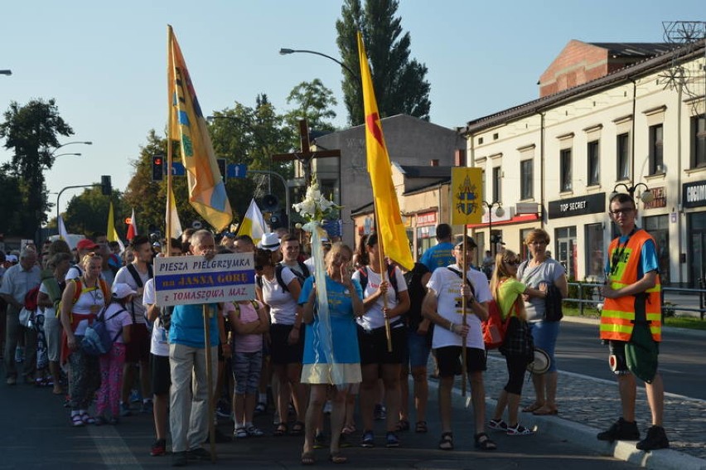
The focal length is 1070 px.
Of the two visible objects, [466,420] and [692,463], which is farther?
[466,420]

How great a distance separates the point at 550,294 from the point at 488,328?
845 millimetres

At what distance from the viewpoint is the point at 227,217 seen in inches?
371

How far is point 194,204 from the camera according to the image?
935 cm

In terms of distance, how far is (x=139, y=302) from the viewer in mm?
11672

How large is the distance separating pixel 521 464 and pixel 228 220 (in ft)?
10.7

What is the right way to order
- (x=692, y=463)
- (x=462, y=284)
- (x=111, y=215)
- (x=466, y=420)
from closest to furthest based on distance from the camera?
(x=692, y=463)
(x=462, y=284)
(x=466, y=420)
(x=111, y=215)

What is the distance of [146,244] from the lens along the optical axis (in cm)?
1158

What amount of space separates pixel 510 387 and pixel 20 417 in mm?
5368

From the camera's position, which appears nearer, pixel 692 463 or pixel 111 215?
pixel 692 463

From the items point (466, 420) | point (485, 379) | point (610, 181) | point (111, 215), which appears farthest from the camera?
point (610, 181)

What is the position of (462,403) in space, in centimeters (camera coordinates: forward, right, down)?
(1202, 124, 190)

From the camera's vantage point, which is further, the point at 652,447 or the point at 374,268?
the point at 374,268

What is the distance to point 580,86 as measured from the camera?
4238 centimetres

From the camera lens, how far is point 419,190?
55.7 metres

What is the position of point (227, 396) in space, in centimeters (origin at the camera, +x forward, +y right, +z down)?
(1173, -138, 178)

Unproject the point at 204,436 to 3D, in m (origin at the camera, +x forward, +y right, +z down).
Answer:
(8.69, -1.21, 1.64)

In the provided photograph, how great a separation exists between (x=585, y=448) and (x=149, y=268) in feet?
17.4

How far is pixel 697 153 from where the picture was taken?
3494 cm

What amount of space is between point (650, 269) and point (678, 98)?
95.3 feet

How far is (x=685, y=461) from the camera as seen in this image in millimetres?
7621

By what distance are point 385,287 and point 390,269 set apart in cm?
63

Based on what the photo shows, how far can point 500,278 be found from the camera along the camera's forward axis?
980cm
